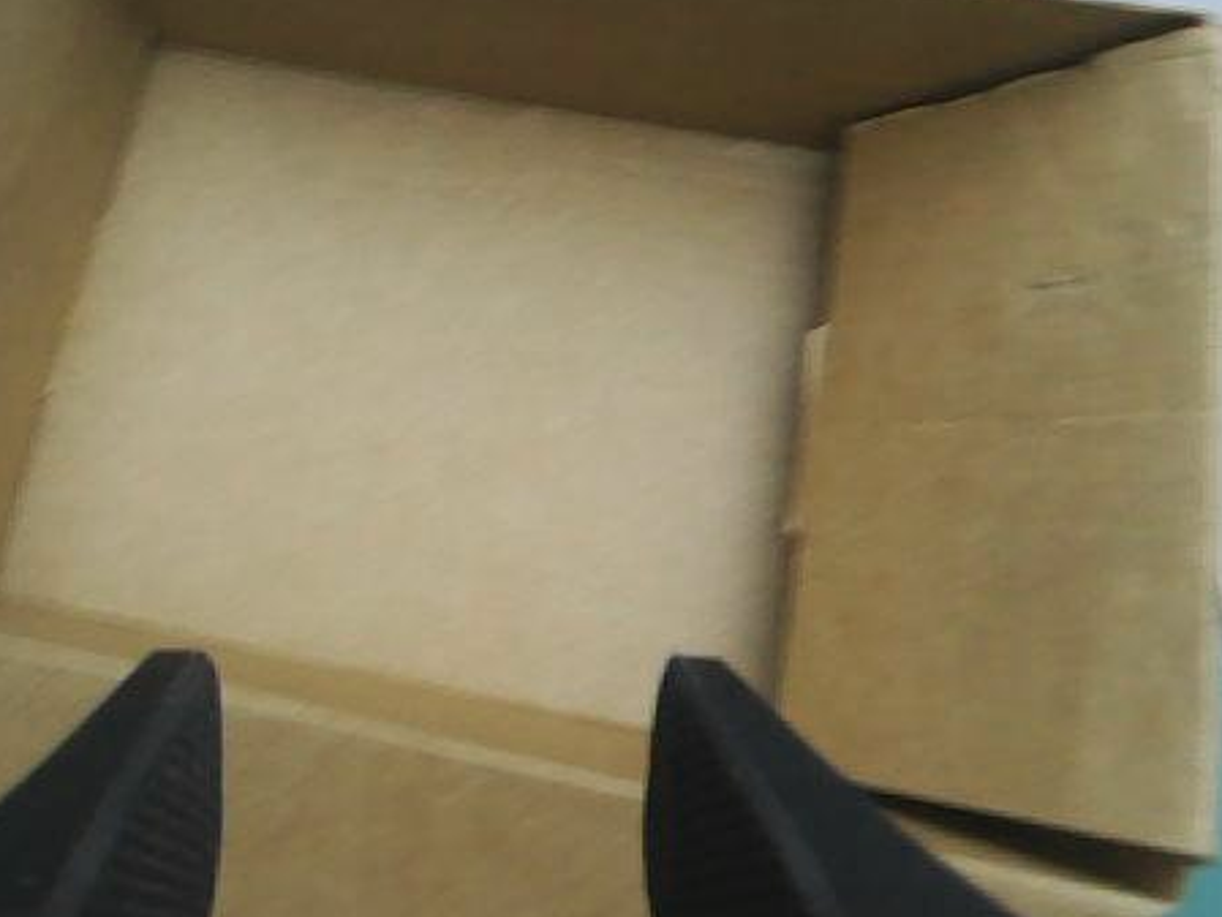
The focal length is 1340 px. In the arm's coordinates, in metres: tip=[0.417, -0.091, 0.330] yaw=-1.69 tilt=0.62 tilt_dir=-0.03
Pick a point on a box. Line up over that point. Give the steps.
Box: at (423, 379)
Where the gripper would land: (475, 748)
Error right in the picture: about -0.016 m
Error up in the picture: about 0.103 m
Picture right, in the arm's axes = (cos(yaw), sin(yaw)) = (cos(-1.69), sin(-1.69)) = (-0.119, -0.993)
Picture up, in the arm's axes = (-sin(yaw), cos(yaw)) = (0.993, -0.119)
Move = error right * picture right + error up * picture up = -0.016 * (-0.119, -0.993) + 0.103 * (0.993, -0.119) = (0.104, 0.004) m
Target = tip + move = (0.417, -0.091) + (0.104, 0.004) = (0.521, -0.087) m
Length of the move = sqrt(0.104^2 + 0.004^2) = 0.104 m
Lined up before the move (within 0.02 m)? 0.104 >= 0.02, so no
